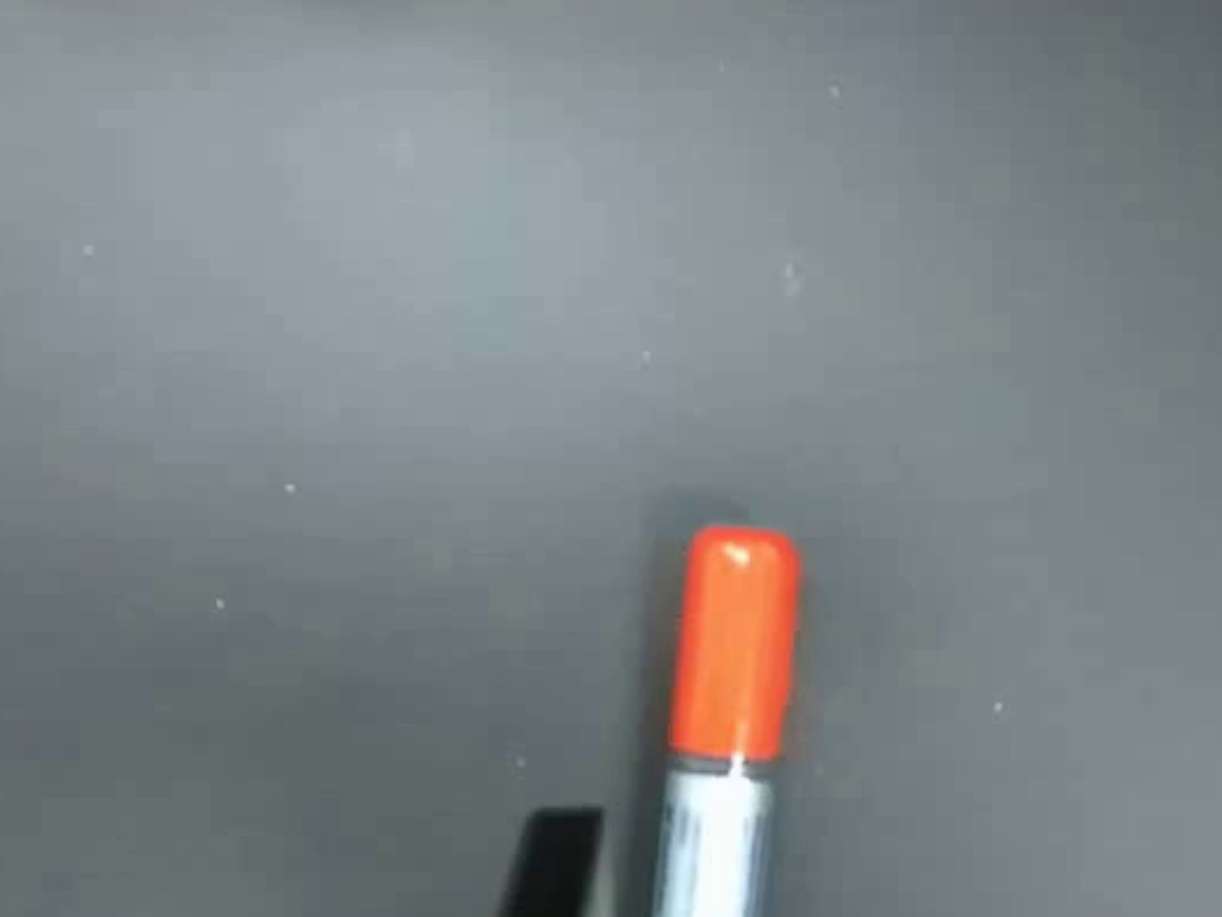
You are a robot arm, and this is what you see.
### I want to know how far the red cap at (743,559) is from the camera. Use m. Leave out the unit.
0.272

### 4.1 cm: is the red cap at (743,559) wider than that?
No

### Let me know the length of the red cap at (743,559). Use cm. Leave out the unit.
3.7

